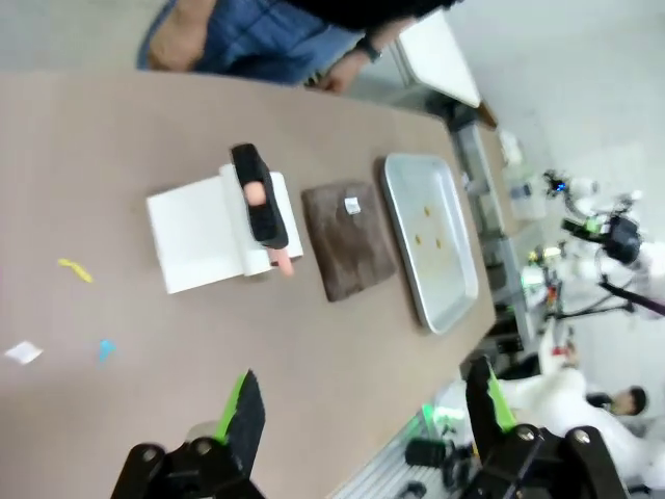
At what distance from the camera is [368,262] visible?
597 millimetres

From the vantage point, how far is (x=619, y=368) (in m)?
2.66

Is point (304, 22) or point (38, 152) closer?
point (38, 152)

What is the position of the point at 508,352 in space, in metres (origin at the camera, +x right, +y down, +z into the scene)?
(0.999, 0.553, 1.933)

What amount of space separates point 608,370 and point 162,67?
388.9cm

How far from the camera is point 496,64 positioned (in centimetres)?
300.9

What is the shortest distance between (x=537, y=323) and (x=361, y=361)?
1.81m

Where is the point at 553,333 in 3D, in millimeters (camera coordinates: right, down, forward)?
(1386, 488, 2054)

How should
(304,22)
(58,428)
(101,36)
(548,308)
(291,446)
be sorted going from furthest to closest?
(548,308), (101,36), (304,22), (291,446), (58,428)

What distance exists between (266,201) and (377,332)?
0.37 meters

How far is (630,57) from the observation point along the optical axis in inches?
83.79

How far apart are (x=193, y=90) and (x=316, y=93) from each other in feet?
0.79

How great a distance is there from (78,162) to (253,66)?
430mm

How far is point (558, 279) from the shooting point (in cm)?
179.5

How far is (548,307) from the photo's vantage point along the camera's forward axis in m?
2.08

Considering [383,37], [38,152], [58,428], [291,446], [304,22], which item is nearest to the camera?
[58,428]

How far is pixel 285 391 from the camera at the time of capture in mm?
445

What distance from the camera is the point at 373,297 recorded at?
60.4cm

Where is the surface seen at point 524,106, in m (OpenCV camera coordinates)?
(1.737, -1.344, 2.931)

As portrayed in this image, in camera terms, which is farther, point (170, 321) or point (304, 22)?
point (304, 22)

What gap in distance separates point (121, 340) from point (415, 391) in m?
0.51

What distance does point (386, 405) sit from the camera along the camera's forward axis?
22.80 inches
